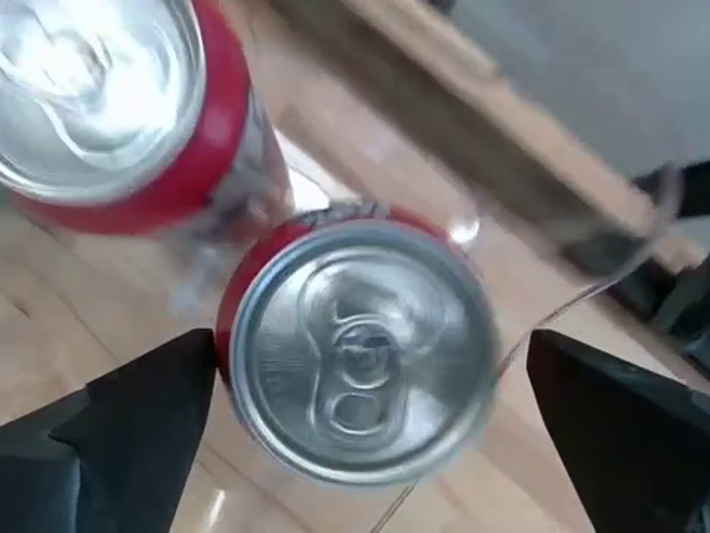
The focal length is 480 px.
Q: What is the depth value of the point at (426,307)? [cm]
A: roughly 9.6 centimetres
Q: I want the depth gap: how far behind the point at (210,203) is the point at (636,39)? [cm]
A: roughly 11.6 centimetres
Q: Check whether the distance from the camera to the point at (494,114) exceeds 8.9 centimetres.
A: yes
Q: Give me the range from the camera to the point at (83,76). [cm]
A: roughly 9.1 centimetres
